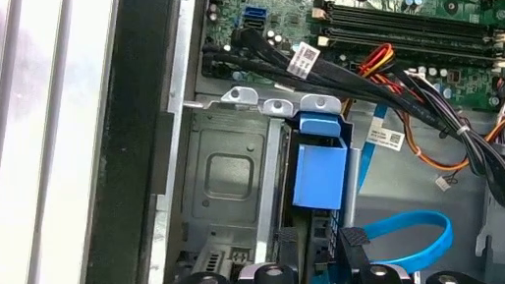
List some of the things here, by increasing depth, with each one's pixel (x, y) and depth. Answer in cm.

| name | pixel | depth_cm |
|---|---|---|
| blue plastic latch | [314, 124] | 16.2 |
| blue plastic latch | [320, 170] | 16.6 |
| blue flat cable | [413, 263] | 17.4 |
| blue flat cable | [367, 151] | 27.1 |

